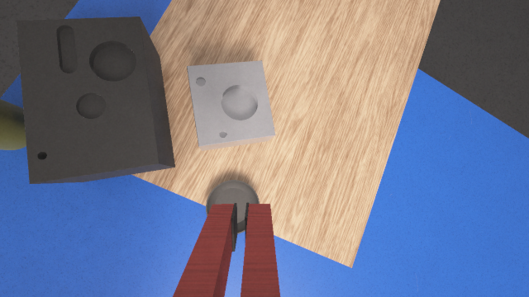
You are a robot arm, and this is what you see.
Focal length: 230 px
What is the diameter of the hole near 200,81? 0.011m
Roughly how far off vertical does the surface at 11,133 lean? 2 deg
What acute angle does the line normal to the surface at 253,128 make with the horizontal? 90 deg
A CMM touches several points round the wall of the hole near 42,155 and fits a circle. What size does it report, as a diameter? 0.007m
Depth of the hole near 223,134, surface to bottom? 0.005m
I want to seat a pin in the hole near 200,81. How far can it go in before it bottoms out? 0.004m
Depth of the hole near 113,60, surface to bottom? 0.007m
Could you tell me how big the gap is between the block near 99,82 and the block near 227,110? 0.034m
